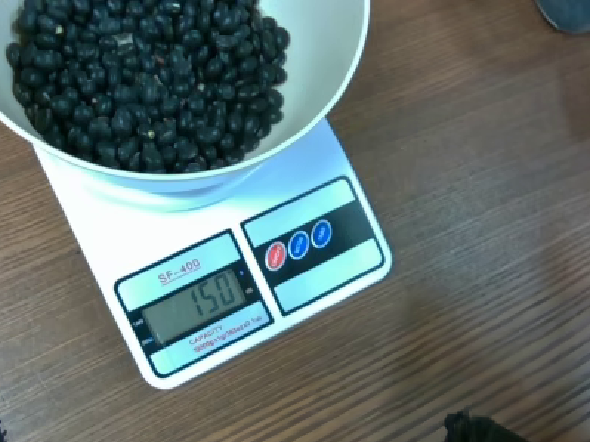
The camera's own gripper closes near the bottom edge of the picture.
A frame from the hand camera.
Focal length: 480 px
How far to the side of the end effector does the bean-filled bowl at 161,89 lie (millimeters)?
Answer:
36 millimeters to the left.
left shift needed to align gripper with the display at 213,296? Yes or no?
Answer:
Yes.
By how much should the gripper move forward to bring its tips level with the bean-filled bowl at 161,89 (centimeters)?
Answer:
About 18 centimeters.
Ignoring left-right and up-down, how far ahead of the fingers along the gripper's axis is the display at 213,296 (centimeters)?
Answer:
About 15 centimeters.
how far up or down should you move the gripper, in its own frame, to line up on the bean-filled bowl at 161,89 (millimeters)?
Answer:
47 millimeters up.
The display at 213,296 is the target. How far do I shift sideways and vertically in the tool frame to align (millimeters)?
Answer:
12 millimeters to the left / 54 millimeters down.
